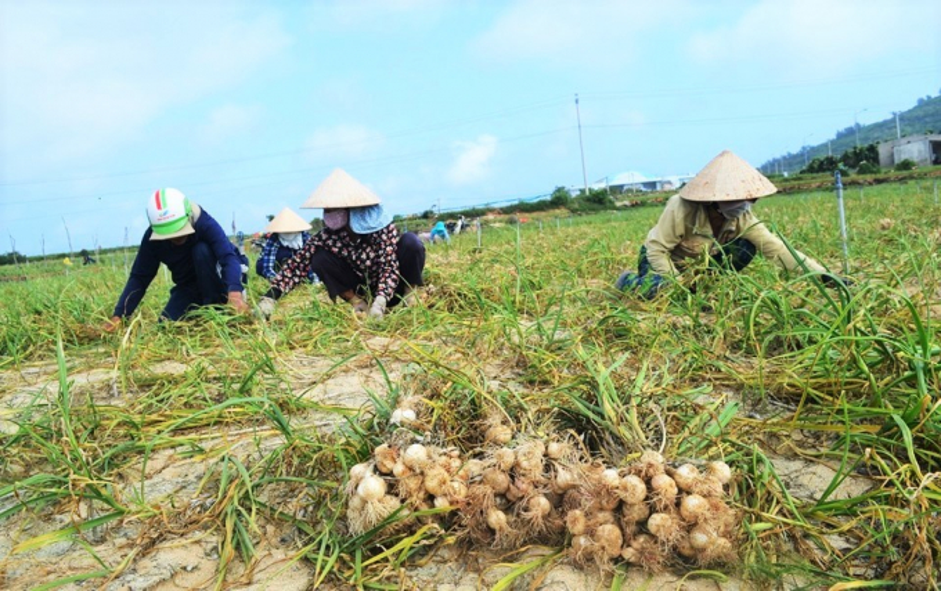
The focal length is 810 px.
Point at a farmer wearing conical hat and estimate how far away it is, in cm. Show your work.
Position in the image: (713, 229)
Endpoints: (619, 278), (777, 190)
Span in the image = sqrt((777 - 619)**2 + (278 - 190)**2) = 181 px
Physical span ~ 74.8 cm
Distance from the camera = focal length * physical span / span in the image = 810 * 74.8 / 181 = 334.7 cm
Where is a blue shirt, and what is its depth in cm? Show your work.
Position in the image: (179, 262)
Endpoints: (118, 299), (233, 244)
Span in the image = sqrt((233 - 118)**2 + (299 - 244)**2) = 127 px
Physical span ~ 57.2 cm
Distance from the camera = focal length * physical span / span in the image = 810 * 57.2 / 127 = 364.8 cm
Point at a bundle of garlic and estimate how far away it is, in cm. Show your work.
Position in the image: (554, 501)
Endpoints: (349, 479), (736, 521)
Span in the image = sqrt((736 - 349)**2 + (521 - 479)**2) = 389 px
Physical span ~ 85.3 cm
Distance from the camera = focal length * physical span / span in the image = 810 * 85.3 / 389 = 177.6 cm
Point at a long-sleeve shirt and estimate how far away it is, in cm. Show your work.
Position in the image: (702, 240)
Endpoints: (651, 231), (825, 269)
Span in the image = sqrt((825 - 651)**2 + (269 - 231)**2) = 178 px
Physical span ~ 74.6 cm
Distance from the camera = focal length * physical span / span in the image = 810 * 74.6 / 178 = 339.5 cm
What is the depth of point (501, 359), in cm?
265.1
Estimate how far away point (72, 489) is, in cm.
201.6
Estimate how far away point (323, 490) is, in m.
1.95
